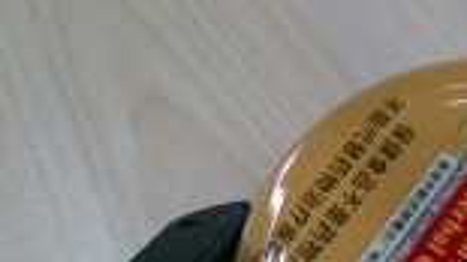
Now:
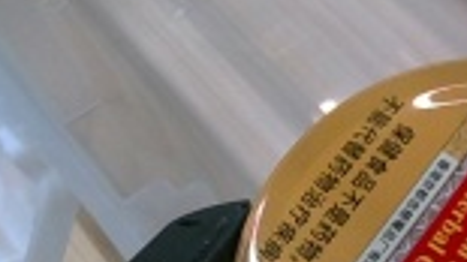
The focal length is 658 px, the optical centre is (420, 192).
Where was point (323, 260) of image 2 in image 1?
moved
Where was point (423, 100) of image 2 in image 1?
moved
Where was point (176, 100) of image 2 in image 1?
out of view
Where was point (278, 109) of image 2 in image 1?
out of view
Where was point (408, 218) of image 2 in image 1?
moved
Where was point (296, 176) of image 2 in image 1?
moved
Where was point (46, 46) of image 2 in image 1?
out of view
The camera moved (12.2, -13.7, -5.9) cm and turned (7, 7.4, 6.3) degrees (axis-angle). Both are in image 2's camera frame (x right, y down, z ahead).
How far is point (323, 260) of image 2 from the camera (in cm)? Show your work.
In image 1: it moved, so can't triangulate
Depth by eye ~ 7.6 cm
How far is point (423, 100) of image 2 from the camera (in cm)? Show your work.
In image 1: it moved, so can't triangulate
Depth by eye ~ 8.2 cm
